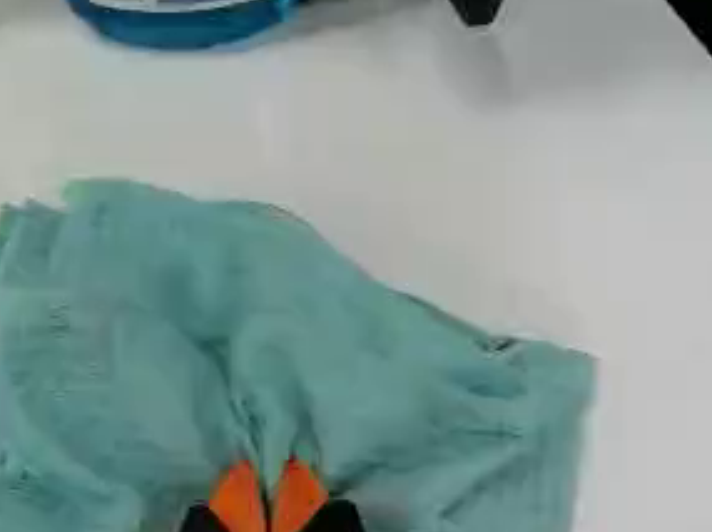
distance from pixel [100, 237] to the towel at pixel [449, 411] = 13 cm.
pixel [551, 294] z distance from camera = 26 cm.
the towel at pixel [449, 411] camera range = 20 cm.
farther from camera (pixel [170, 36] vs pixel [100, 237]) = Pixel [170, 36].
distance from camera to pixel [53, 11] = 30 cm.
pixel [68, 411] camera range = 17 cm.
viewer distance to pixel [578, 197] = 28 cm.
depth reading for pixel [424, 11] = 33 cm.
